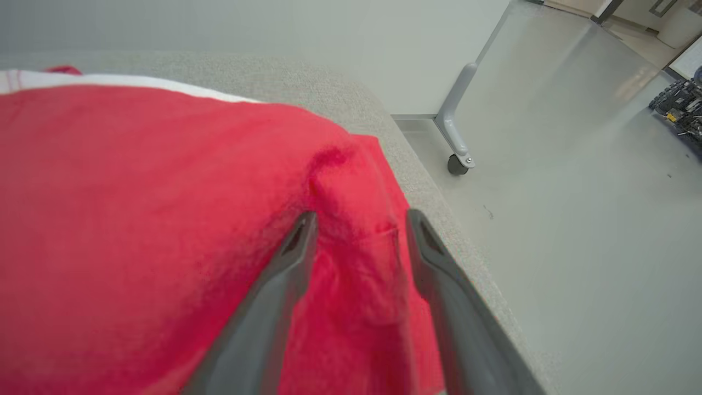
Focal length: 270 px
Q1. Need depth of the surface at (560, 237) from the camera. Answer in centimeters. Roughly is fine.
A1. 73 cm

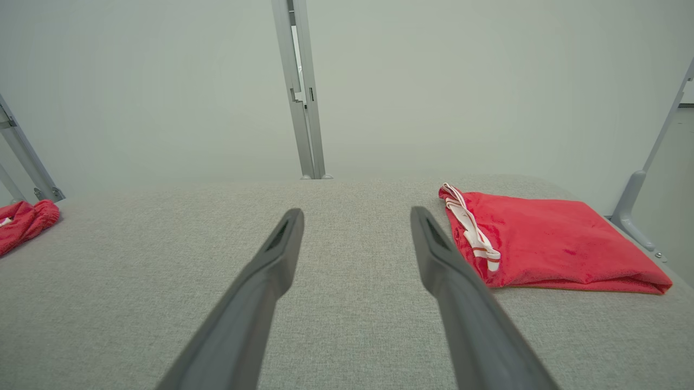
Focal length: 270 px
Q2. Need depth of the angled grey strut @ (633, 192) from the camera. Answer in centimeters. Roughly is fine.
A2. 77 cm

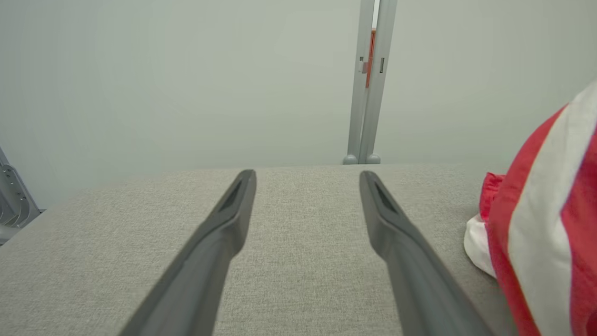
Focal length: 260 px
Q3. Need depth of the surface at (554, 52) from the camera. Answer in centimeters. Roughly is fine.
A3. 61 cm

